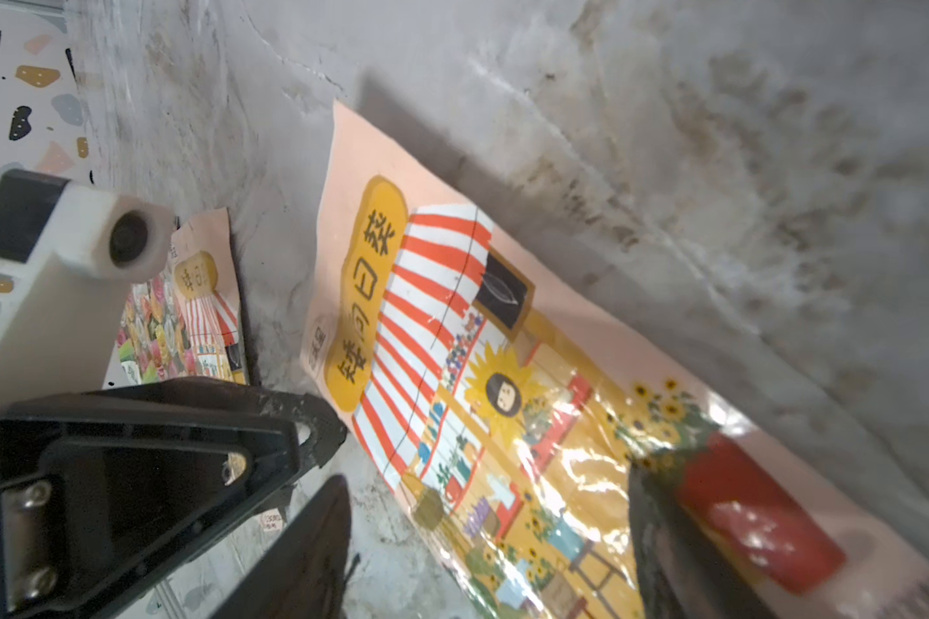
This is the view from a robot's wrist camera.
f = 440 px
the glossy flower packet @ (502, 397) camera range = 11.5cm
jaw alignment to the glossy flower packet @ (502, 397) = 0.2cm right, then 0.3cm up
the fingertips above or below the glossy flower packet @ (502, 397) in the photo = below
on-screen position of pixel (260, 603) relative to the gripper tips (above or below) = below
